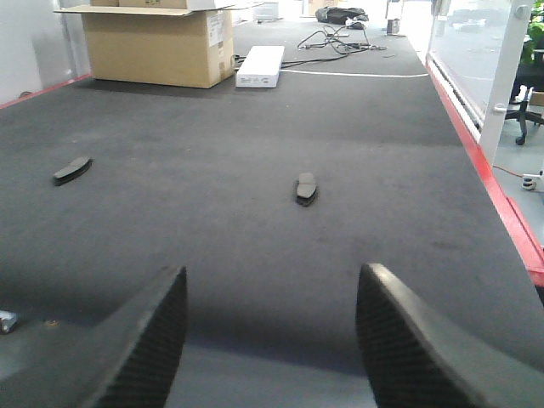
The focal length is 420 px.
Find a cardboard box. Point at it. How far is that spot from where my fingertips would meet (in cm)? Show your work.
Where the fingertips would meet: at (272, 295), depth ~ 12.0 cm
Cardboard box: at (137, 44), depth ~ 143.2 cm
Forward = object depth - fingertip depth = 143.2 - 12.0 = 131.2 cm
Right of the fingertips ~ -45.7 cm
Down from the fingertips ~ -52.6 cm
Straight-line distance = sqrt(forward**2 + right**2 + down**2) = sqrt(131.2**2 + (-45.7)**2 + (-52.6)**2) = 148.6 cm
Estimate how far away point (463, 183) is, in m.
0.798
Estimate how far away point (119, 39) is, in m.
1.440
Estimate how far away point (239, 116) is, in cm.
116.8
